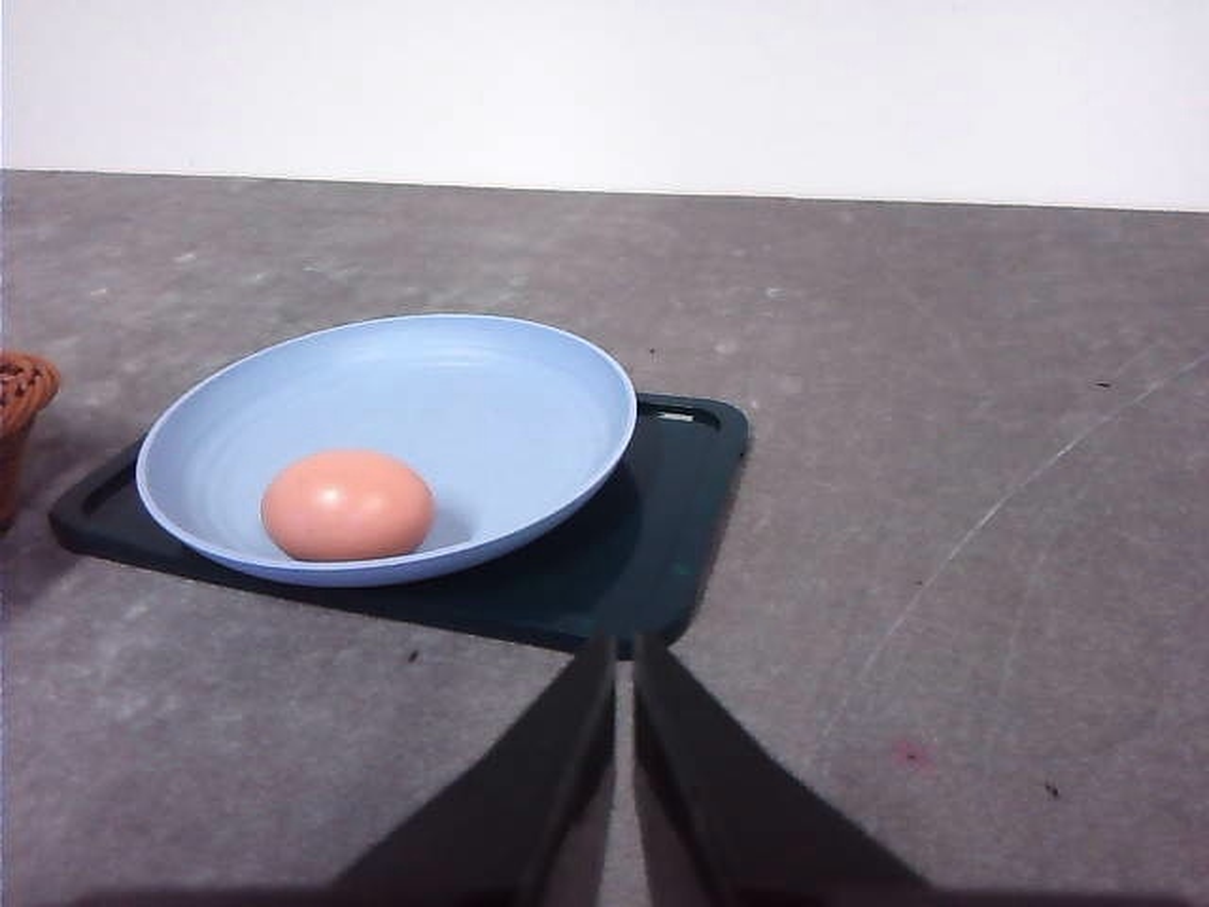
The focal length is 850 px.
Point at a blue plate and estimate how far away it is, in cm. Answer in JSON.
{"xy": [514, 414], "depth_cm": 39.5}
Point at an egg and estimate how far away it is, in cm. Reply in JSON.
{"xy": [337, 505], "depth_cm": 28.6}
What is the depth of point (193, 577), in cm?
32.2
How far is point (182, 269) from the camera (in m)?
0.60
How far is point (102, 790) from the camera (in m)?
0.24
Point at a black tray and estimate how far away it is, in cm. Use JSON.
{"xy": [618, 571], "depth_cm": 31.1}
